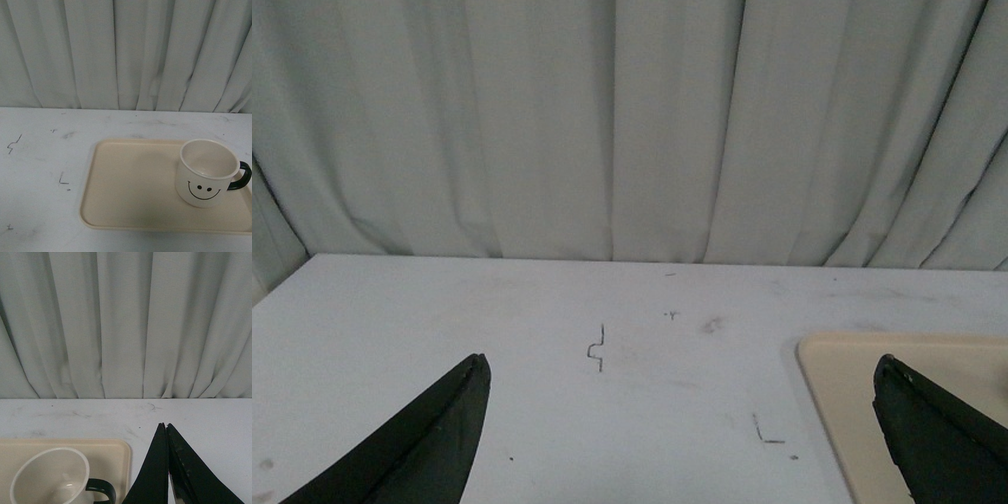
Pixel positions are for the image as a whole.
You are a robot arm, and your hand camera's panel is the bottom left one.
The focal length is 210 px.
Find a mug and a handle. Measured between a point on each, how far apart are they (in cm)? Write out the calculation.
Mug: pixel (50, 480), depth ~ 32.6 cm
Handle: pixel (101, 490), depth ~ 26.7 cm
Offset across the image ~ 9.2 cm
Depth offset = 32.6 - 26.7 = 5.9 cm
Total distance = sqrt(offset across the image**2 + depth offset**2) = sqrt(9.2**2 + 5.9**2) = 10.9 cm
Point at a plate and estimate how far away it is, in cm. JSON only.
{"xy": [3, 454], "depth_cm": 40.7}
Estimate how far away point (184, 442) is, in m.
0.082
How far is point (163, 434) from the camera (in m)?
0.087
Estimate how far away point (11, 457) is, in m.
0.399
